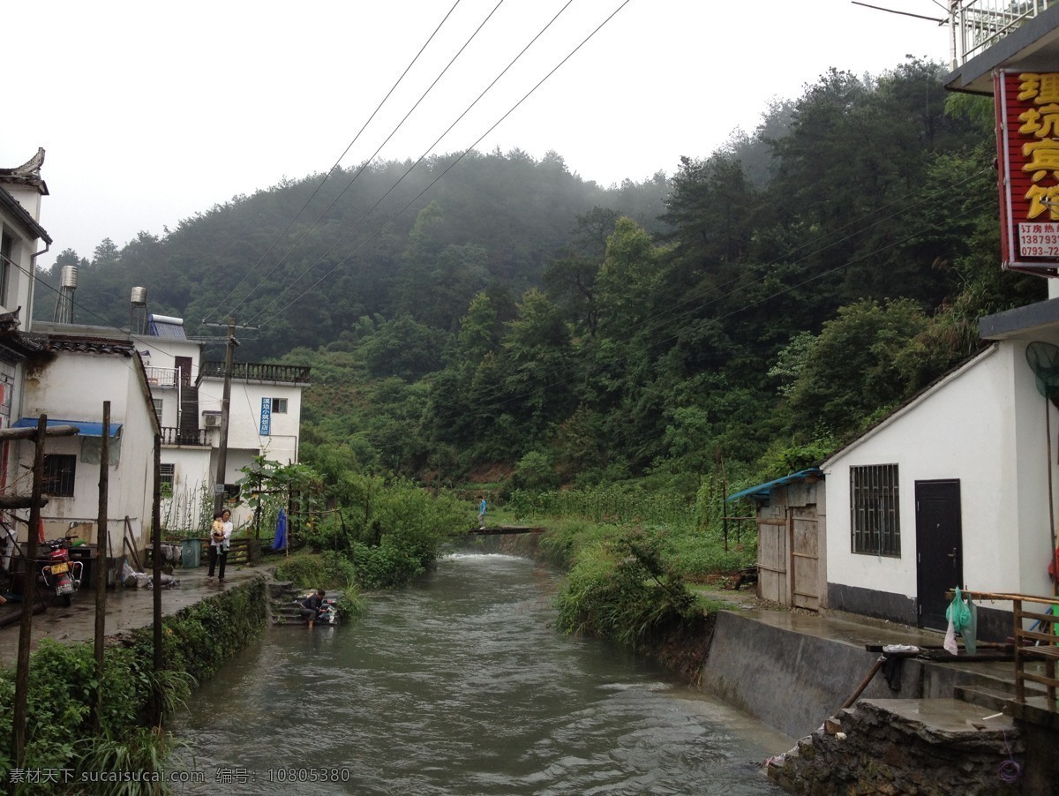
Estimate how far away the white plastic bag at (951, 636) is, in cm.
893.8
